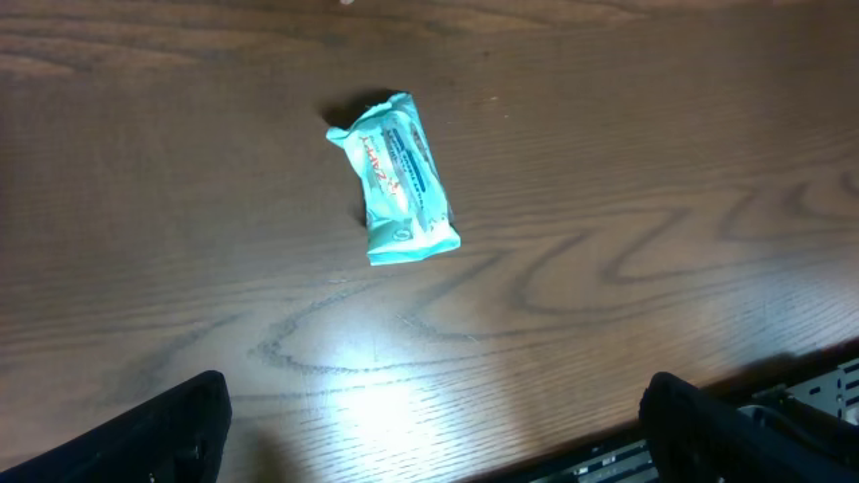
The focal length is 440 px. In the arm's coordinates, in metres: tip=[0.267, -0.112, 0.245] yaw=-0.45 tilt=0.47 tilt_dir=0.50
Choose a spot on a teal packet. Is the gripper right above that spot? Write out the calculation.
Teal packet: at (412, 234)
Where the gripper would land: (338, 259)
Gap right in the image ≈ 0.049 m
Gap up in the image ≈ 0.022 m
Image right, in the arm's axes = (cos(yaw), sin(yaw)) = (cos(-0.45), sin(-0.45)) = (0.900, -0.435)
Image up, in the arm's axes = (-sin(yaw), cos(yaw)) = (0.435, 0.900)
Move = gap right × image right + gap up × image up = 0.049 × (0.900, -0.435) + 0.022 × (0.435, 0.900) = (0.054, -0.002) m
Goal = tip + move = (0.267, -0.112) + (0.054, -0.002) = (0.321, -0.114) m
Distance to move = √(0.054² + (-0.002)²) = 0.054 m
Lined up (within 0.02 m)? 0.054 ≥ 0.02, so no
